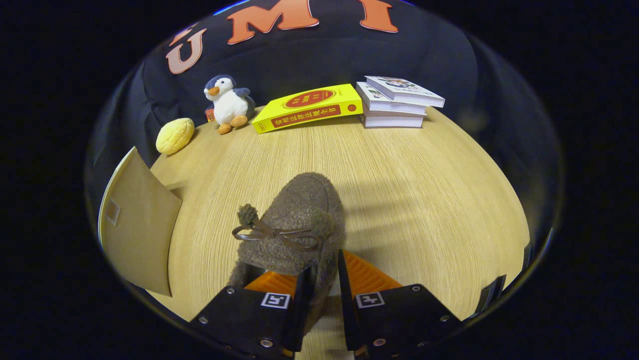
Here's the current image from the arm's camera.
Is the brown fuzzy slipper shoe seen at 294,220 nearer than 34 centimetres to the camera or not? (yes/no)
Yes
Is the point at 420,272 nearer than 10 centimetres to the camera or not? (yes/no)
No
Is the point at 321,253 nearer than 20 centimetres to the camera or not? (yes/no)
Yes
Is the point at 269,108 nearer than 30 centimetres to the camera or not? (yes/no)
No
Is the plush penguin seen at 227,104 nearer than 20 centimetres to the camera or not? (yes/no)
No
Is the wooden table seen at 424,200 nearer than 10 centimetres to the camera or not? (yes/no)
No
